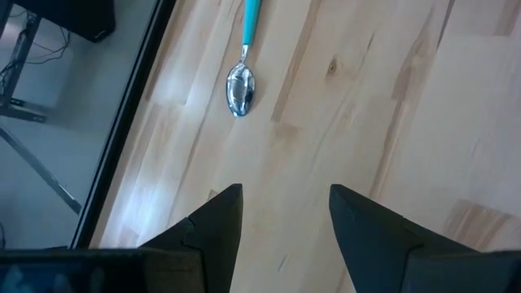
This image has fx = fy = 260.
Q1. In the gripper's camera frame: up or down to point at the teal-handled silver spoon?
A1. up

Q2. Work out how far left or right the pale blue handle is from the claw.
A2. left by 2.3cm

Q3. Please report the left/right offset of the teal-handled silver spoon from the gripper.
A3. left by 3.5cm

